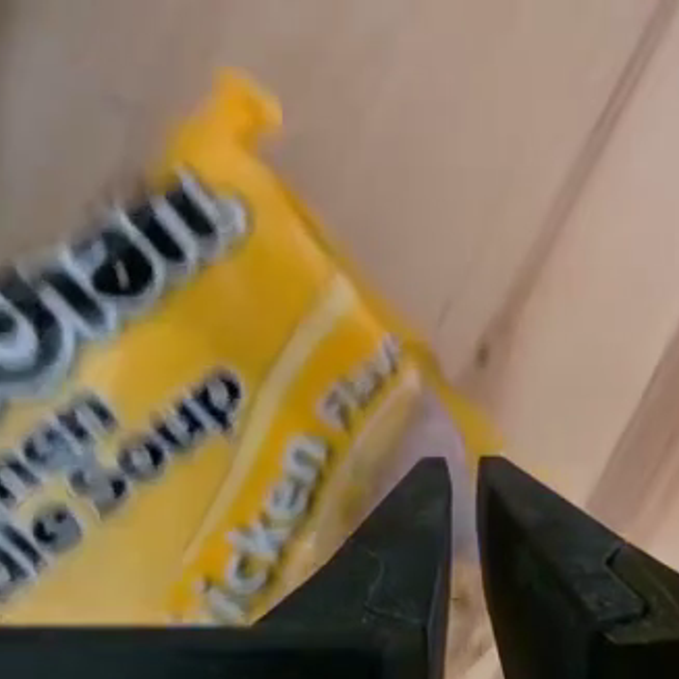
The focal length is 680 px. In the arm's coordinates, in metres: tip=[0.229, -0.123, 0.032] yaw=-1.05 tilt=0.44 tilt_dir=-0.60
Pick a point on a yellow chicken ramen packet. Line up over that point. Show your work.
Yellow chicken ramen packet: pixel (46, 518)
Going straight down, the gripper lands at: (396, 452)
Error right in the picture ≈ -0.064 m
Error up in the picture ≈ -0.005 m
Picture right, in the arm's axes = (cos(yaw), sin(yaw)) = (cos(-1.05), sin(-1.05)) = (0.498, -0.867)
Picture up, in the arm's axes = (-sin(yaw), cos(yaw)) = (0.867, 0.498)
Move = error right × picture right + error up × picture up = -0.064 × (0.498, -0.867) + (-0.005) × (0.867, 0.498) = (-0.036, 0.053) m
Target = tip + move = (0.229, -0.123) + (-0.036, 0.053) = (0.193, -0.070) m
Distance to move = √((-0.036)² + 0.053²) = 0.064 m
Lined up to begin with (within 0.02 m)? 0.064 ≥ 0.02, so no
